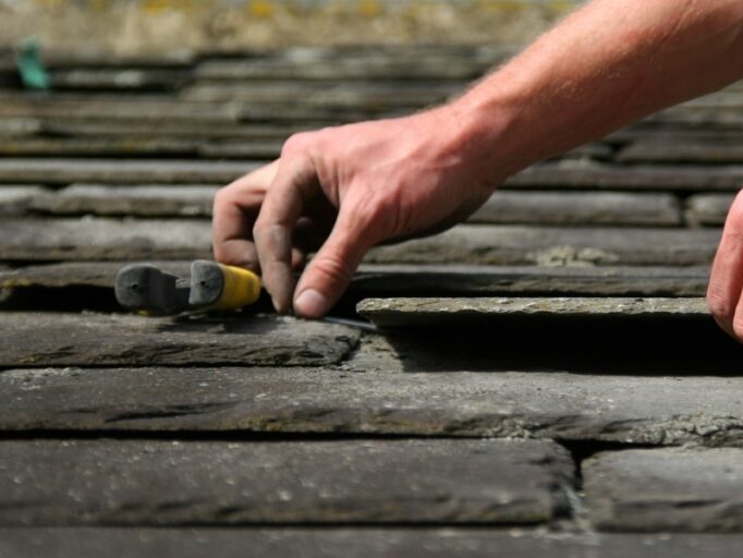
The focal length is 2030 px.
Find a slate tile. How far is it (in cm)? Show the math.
Position in the image: (483, 216)
Edges: (37, 202), (680, 211)
Apparent size = sqrt((680 - 37)^2 + (211 - 202)^2) = 643 px
Physical size: about 31.0 cm
Depth = focal length * physical size / apparent size = 2030 * 31.0 / 643 = 97.9 cm
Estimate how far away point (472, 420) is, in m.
0.651
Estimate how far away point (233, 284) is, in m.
0.780
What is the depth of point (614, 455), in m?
0.635
